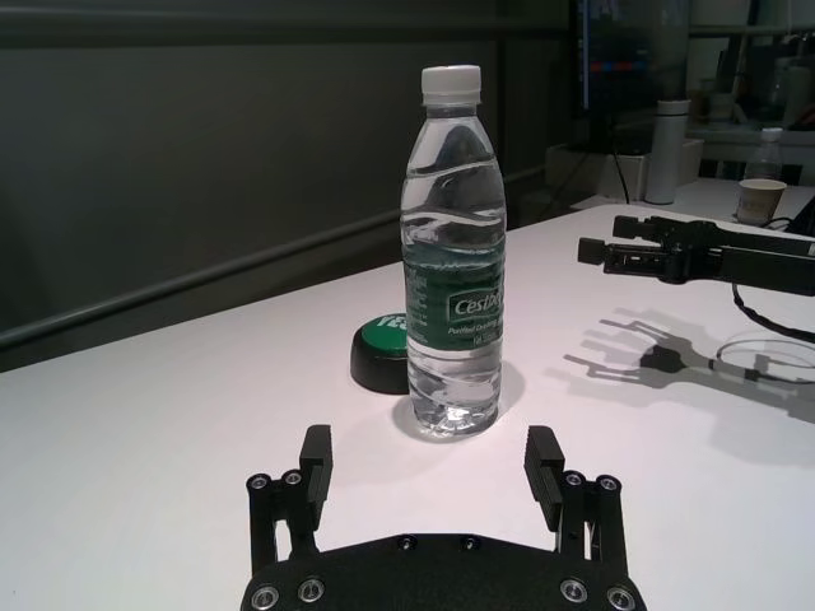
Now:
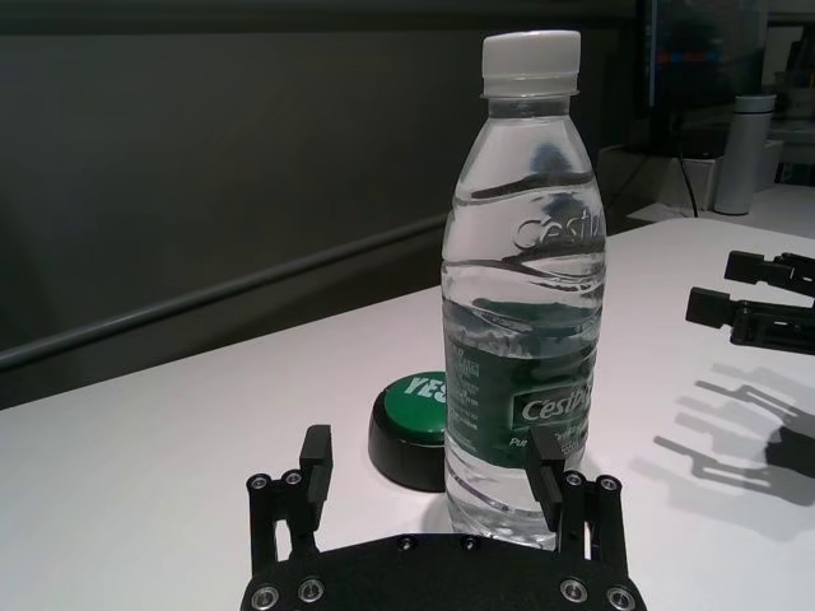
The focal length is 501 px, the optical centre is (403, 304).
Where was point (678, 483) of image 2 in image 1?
[576, 380]
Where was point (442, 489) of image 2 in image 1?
[407, 389]
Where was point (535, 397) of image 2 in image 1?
[462, 298]
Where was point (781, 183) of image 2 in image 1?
[707, 177]
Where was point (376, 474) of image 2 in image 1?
[357, 387]
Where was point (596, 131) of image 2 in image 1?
[544, 131]
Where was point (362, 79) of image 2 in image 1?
[331, 84]
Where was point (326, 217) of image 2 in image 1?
[301, 209]
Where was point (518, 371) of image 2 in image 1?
[451, 280]
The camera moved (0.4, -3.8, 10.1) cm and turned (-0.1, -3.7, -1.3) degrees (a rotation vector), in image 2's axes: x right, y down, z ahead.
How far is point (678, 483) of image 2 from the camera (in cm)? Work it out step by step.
Same point in image 1: (576, 380)
Lens distortion: small
Corrected for the turn = (576, 380) rotated by (0.1, 3.7, 1.3) degrees = (611, 385)
Disparity in y = 385 - 483 = -98 px
Pixels from centre = 385 - 304 = 81 px
Depth = (focal length * move down - pixels from centre * move ahead) / disparity = (501 * (-3.8) - 81 * 10.1) / (-98) = (-1903.8 - 818.1) / (-98) = -2721.9 / (-98) = 27.8 cm
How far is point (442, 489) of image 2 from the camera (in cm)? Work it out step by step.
Same point in image 1: (407, 389)
Lens distortion: small
Corrected for the turn = (407, 389) rotated by (0.1, 3.7, 1.3) degrees = (437, 389)
Disparity in y = 389 - 489 = -100 px
Pixels from centre = 389 - 304 = 85 px
Depth = (focal length * move down - pixels from centre * move ahead) / disparity = (501 * (-3.8) - 85 * 10.1) / (-100) = (-1903.8 - 858.5) / (-100) = -2762.3 / (-100) = 27.6 cm
